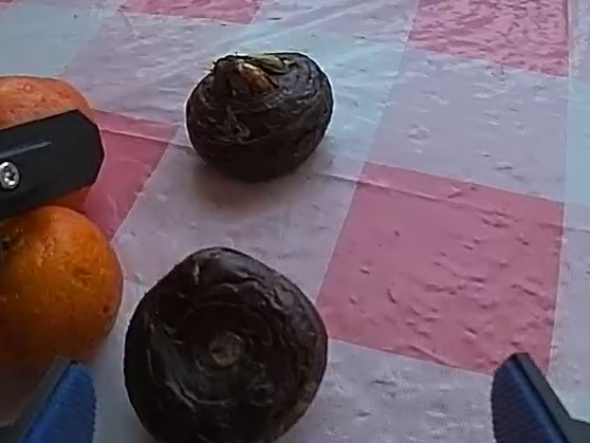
the dark brown wrinkled fruit at pixel [224, 352] breadth: 4 cm
the dark brown wrinkled fruit at pixel [224, 352] to the small orange at pixel [48, 299] straight line: 4 cm
the small orange at pixel [48, 299] camera distance: 13 cm
the dark brown wrinkled fruit at pixel [224, 352] observed depth: 12 cm
